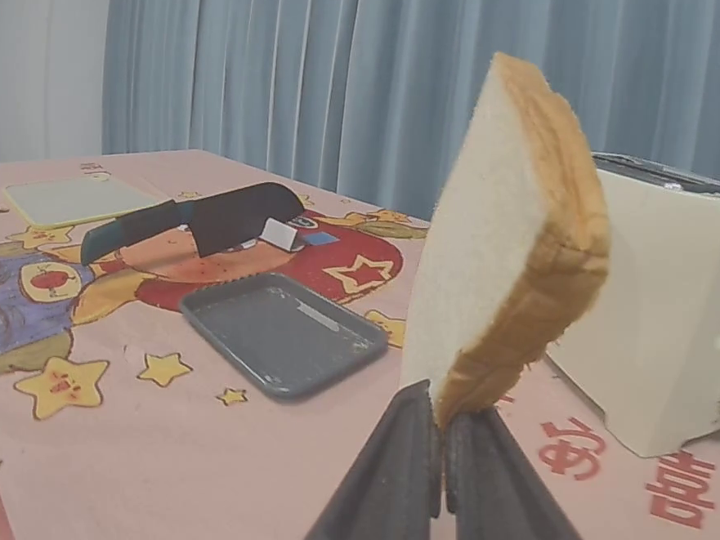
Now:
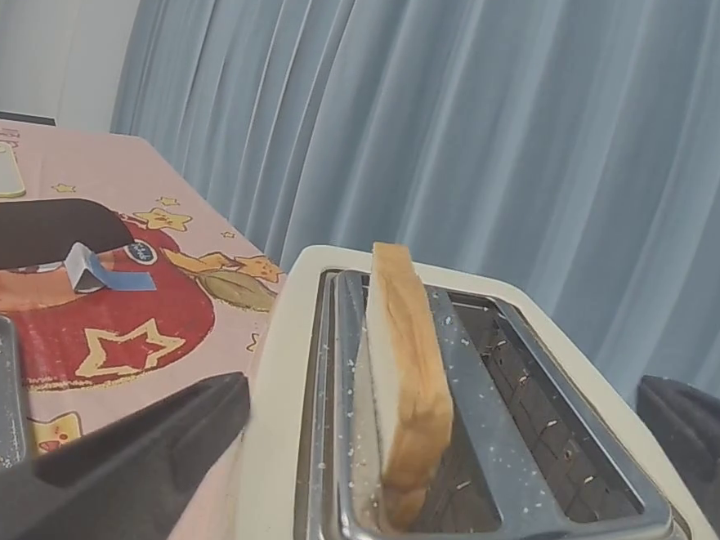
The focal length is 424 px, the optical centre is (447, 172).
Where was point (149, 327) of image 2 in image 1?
[361, 259]
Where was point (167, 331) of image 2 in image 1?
[375, 259]
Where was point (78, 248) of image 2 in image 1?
[272, 222]
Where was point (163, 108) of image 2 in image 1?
[162, 129]
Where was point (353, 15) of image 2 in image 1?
[360, 6]
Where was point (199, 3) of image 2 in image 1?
[179, 21]
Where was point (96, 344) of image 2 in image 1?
[340, 275]
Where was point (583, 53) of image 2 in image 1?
[577, 7]
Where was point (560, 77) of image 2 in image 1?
[562, 30]
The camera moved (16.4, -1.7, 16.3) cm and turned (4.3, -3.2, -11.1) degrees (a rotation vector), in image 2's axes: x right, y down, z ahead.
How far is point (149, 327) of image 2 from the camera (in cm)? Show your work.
Match in image 1: (361, 259)
Lens distortion: too large to triangulate
Depth by eye ≈ 30.6 cm
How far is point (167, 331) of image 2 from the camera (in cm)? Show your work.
Match in image 1: (375, 259)
Lens distortion: too large to triangulate
Depth by eye ≈ 31.2 cm
